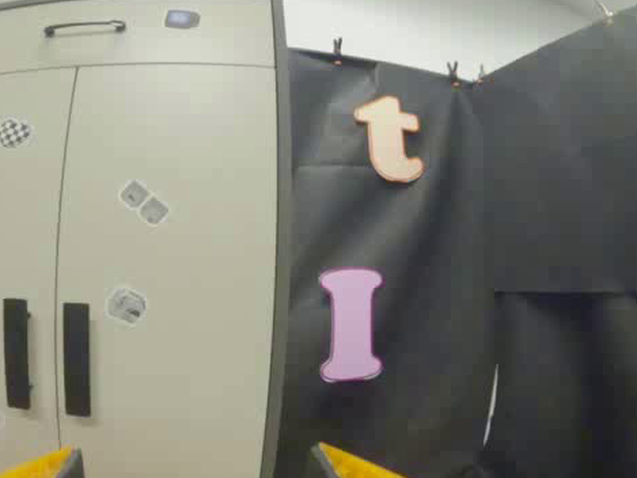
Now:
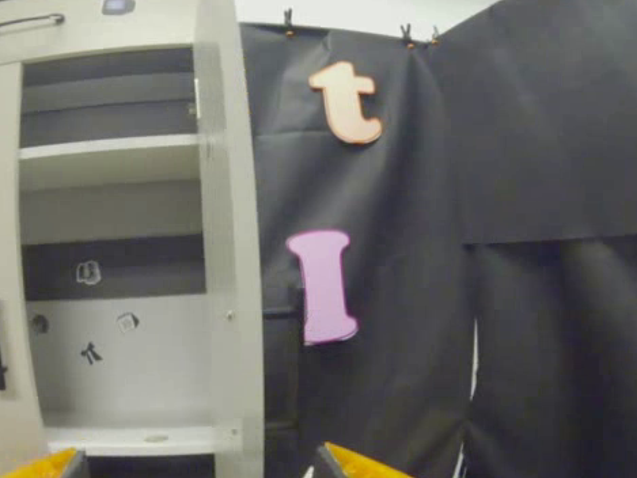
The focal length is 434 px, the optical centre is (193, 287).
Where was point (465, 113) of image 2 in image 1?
[505, 157]
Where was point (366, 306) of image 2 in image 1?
[391, 347]
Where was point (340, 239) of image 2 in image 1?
[373, 279]
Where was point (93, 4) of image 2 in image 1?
[155, 15]
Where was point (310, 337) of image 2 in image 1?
[333, 374]
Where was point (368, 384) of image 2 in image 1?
[384, 427]
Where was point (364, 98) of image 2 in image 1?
[408, 135]
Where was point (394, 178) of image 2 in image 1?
[431, 220]
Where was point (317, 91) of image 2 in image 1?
[361, 125]
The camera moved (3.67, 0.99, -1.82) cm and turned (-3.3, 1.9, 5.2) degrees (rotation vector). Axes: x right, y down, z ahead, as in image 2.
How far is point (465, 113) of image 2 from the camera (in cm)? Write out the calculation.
In image 1: (505, 157)
Lens distortion: too large to triangulate
Depth ≈ 96.6 cm
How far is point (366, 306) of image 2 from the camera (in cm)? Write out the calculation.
In image 1: (391, 347)
Lens distortion: too large to triangulate
Depth ≈ 107.7 cm
